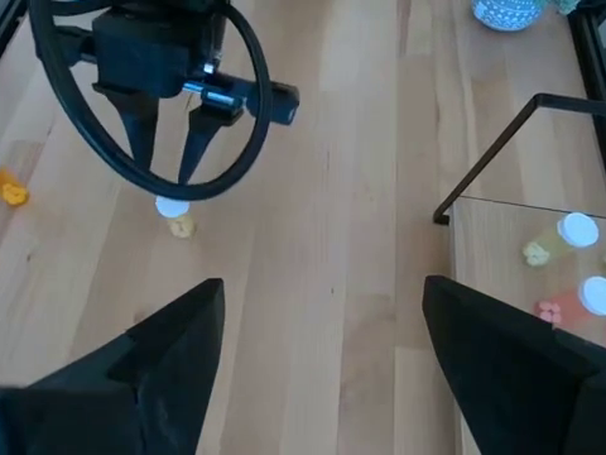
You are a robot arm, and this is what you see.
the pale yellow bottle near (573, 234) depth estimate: 305 mm
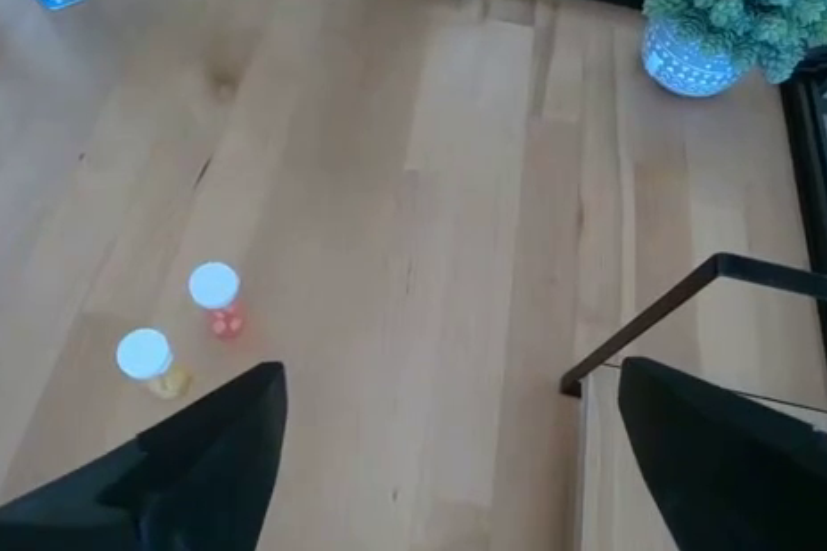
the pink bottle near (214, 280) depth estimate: 328 mm
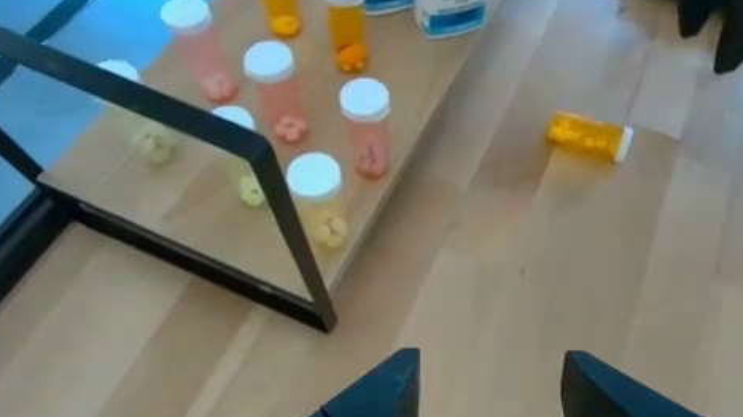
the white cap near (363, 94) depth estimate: 285 mm
